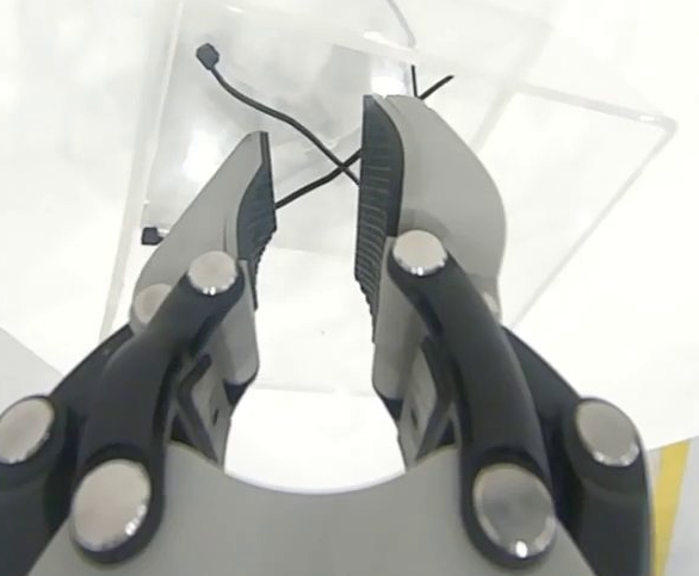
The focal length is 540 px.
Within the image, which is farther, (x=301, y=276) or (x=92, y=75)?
(x=301, y=276)

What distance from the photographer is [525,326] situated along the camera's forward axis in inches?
8.68

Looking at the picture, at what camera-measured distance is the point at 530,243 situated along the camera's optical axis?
7.25 inches

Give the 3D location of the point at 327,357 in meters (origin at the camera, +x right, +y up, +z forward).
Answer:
(-0.009, -0.023, 0.217)

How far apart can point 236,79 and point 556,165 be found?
0.10 metres

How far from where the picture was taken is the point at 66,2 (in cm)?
10.1

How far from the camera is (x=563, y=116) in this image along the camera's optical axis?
145 millimetres

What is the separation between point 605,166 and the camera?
162 millimetres

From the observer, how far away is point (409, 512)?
0.07 meters

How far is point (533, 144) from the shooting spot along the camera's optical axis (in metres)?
0.15

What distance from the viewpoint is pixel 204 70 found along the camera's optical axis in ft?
0.39

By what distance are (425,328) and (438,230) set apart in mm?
19

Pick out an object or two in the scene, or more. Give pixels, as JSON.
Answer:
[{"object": "clear box", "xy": [538, 185]}]

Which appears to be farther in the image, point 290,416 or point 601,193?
point 290,416

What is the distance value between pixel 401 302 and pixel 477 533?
0.03 meters

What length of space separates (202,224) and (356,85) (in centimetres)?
5.8

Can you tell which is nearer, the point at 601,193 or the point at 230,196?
the point at 230,196

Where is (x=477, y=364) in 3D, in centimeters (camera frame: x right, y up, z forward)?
(1.6, -0.8, 7.4)
